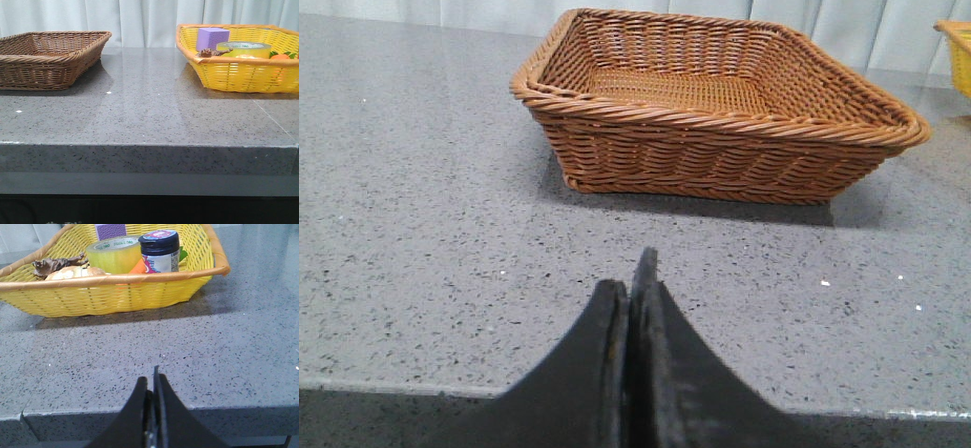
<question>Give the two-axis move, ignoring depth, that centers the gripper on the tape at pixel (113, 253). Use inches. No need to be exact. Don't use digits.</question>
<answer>left: two inches; up: two inches</answer>
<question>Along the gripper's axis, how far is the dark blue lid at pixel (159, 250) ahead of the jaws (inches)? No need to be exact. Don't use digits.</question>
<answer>seven inches</answer>
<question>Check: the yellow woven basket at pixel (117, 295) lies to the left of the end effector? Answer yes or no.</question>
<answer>yes</answer>
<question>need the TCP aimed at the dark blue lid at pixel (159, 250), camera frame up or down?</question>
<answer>up</answer>
